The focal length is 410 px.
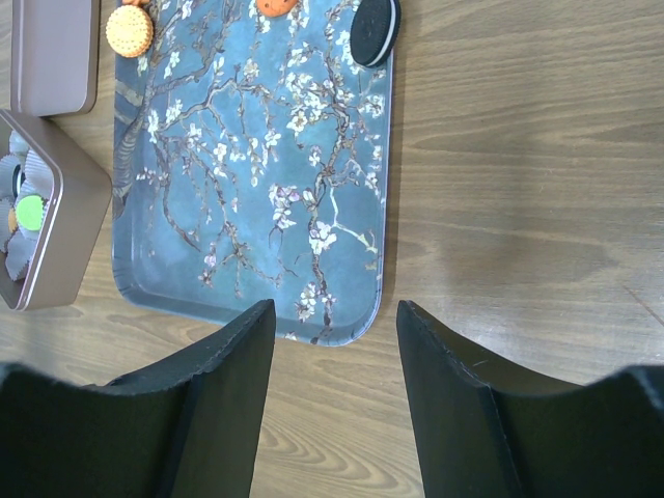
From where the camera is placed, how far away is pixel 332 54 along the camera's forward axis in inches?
11.89

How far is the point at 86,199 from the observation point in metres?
0.43

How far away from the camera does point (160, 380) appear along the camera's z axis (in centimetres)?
7.5

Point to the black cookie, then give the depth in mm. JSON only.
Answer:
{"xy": [375, 31], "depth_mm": 262}

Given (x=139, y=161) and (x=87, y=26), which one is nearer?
(x=139, y=161)

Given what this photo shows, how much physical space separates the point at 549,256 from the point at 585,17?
0.452ft

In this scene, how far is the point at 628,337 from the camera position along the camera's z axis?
0.731 ft

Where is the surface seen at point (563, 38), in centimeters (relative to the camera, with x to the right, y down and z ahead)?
(13.2, -12.4, 23.4)

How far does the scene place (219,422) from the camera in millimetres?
81

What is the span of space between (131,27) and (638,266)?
0.47m

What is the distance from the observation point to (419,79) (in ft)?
0.91

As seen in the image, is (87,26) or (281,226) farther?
(87,26)

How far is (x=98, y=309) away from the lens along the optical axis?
474 mm

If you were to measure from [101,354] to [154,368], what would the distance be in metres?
0.47

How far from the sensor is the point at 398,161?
0.934ft

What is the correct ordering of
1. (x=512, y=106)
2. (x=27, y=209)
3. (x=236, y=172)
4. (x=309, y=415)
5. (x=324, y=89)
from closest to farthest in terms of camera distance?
1. (x=512, y=106)
2. (x=324, y=89)
3. (x=309, y=415)
4. (x=236, y=172)
5. (x=27, y=209)

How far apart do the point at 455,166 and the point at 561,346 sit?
12.8 cm

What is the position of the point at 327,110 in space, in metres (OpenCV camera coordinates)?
(-0.007, -0.107, 0.305)
